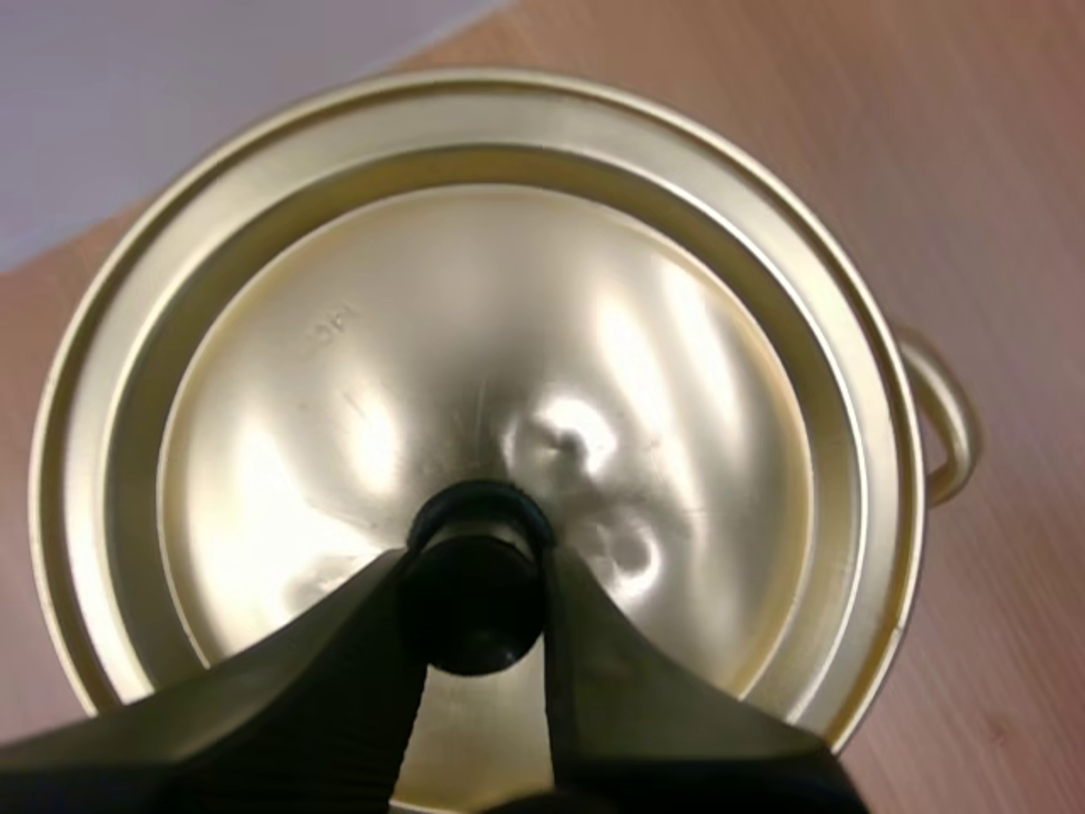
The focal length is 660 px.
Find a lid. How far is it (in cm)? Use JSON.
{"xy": [434, 280], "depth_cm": 14.5}
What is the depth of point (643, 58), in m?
0.250
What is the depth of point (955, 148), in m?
0.242
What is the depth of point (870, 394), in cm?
13.6
